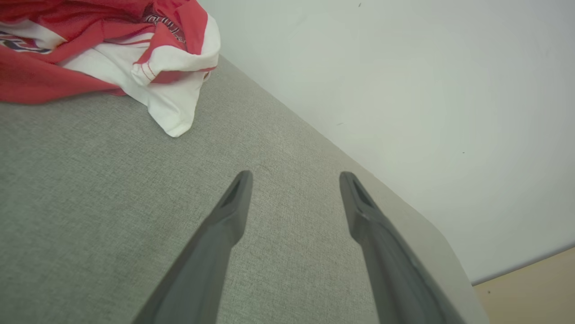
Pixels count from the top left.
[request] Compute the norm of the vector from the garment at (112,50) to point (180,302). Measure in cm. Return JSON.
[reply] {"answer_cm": 22.9}
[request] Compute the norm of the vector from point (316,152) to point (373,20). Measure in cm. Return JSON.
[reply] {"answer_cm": 39.0}
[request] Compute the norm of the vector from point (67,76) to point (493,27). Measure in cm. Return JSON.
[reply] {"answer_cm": 80.1}
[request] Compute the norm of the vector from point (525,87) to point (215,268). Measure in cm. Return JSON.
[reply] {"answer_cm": 89.4}
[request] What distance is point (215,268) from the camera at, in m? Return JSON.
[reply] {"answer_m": 0.066}
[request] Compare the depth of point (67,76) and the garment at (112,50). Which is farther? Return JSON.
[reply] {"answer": "garment at (112,50)"}
